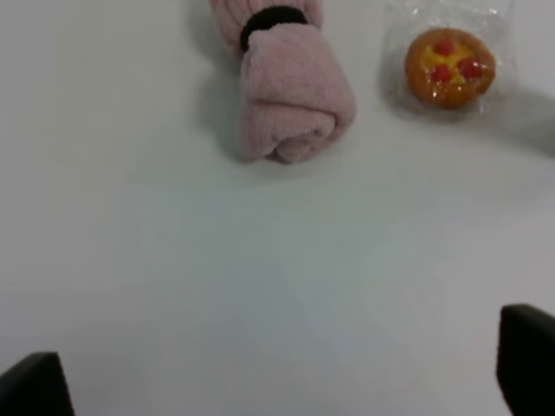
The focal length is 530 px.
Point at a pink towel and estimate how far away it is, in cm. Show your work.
Position in the image: (297, 99)
Endpoints: (241, 83), (338, 64)
Span in pixels = √((338 − 241)² + (83 − 64)²) = 99 px
Actual span ≈ 7.3 cm
Distance = focal length × actual span / span in pixels = 530 × 7.3 / 99 = 39.1 cm
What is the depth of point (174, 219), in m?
0.416
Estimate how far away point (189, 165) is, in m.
0.436
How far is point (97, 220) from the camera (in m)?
0.420
